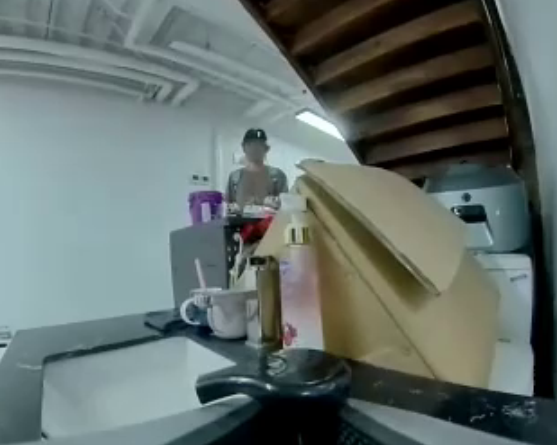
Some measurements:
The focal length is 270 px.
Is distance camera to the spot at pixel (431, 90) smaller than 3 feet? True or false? false
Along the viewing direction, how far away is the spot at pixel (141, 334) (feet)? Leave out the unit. 1.9
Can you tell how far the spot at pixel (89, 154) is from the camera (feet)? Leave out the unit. 6.9
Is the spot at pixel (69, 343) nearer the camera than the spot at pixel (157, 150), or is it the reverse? spot at pixel (69, 343)
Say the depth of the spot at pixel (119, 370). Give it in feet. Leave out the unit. 1.5
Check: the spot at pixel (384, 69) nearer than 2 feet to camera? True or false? false
